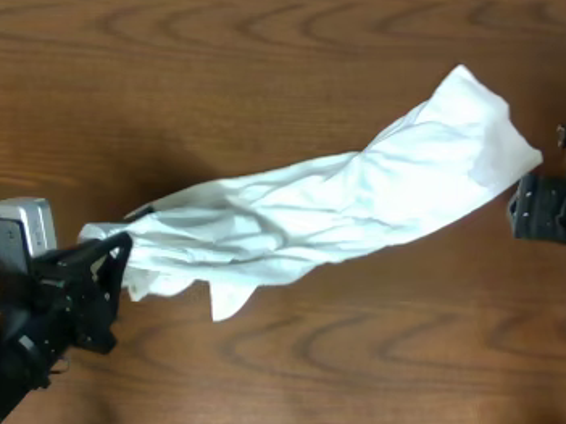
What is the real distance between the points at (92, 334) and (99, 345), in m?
0.013
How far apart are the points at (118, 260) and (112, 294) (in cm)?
3.2
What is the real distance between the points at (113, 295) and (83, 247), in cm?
4.7
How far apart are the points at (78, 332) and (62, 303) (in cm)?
3.2
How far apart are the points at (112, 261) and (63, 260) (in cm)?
5.9
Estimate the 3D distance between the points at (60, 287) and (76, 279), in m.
0.013
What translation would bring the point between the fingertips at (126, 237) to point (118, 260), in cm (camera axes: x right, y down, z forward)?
-0.4, 1.9, -1.3
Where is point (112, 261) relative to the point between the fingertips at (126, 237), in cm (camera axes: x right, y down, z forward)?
-1.1, 2.1, -0.8
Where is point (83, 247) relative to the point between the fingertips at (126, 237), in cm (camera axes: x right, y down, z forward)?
-2.9, 0.8, -3.3
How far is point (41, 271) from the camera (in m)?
0.571
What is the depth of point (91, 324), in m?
0.547
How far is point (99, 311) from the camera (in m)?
0.586
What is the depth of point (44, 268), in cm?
57.3
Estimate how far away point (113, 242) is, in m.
0.614
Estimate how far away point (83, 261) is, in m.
0.573
